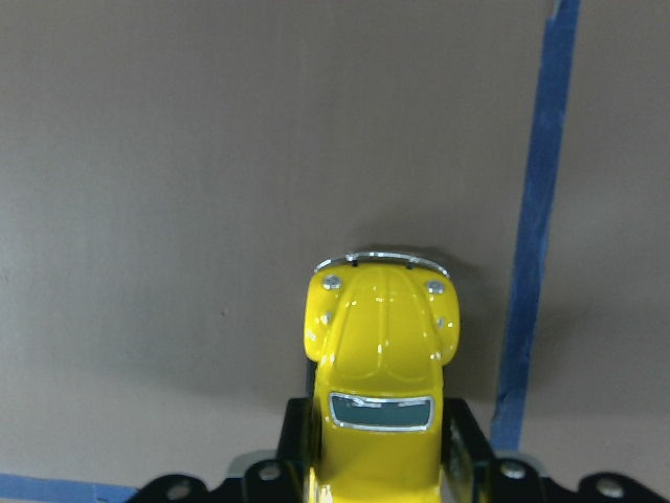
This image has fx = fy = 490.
The distance between the lens and the spot at (473, 345) is 17.1 cm.
The camera sees the spot at (305, 303) at a depth of 17.1 cm.
The camera is separated from the spot at (541, 147) by 16.0 cm.
Of the spot at (221, 254) and the spot at (422, 388), the lower depth value goes to the spot at (422, 388).
The estimated depth of the spot at (80, 216) from the camera is 16.9 cm.
The spot at (321, 39) has a depth from the camera of 15.8 cm.
Measured in 3D, the distance from the spot at (321, 39) to the spot at (221, 254) is 7.9 cm.
As the crow flies, the spot at (473, 345) to the spot at (80, 216) is 14.5 cm.
